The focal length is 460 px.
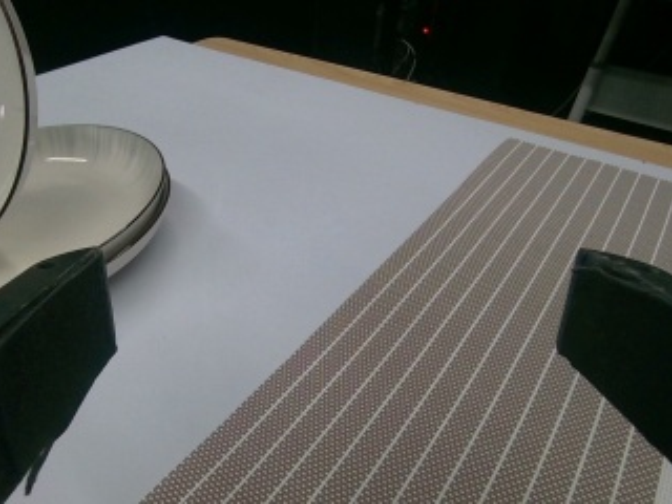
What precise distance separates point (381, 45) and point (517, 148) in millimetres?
1505

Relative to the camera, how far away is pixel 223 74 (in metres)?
0.519

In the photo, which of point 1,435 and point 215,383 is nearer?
point 1,435

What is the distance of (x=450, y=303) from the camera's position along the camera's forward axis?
0.255 metres

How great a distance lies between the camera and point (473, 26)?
1.613m

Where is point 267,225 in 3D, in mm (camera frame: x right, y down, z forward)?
(-46, -18, 305)

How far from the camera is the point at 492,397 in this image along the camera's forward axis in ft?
0.692

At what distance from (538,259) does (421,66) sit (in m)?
1.772

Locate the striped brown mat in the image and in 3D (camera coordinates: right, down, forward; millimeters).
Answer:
(507, 316), at (90, 34, 249)

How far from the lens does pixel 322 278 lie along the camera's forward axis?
268 mm

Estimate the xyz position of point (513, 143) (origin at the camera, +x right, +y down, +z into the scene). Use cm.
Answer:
(14.8, -9.1, 39.7)

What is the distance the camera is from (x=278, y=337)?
233 mm

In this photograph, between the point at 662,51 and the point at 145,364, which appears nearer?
the point at 145,364

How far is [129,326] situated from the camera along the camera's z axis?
23.3cm

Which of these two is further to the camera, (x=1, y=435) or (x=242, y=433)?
(x=242, y=433)

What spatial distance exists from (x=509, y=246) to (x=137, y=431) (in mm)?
233

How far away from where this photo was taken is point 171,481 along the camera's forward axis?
175 mm

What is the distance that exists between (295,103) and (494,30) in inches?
53.24
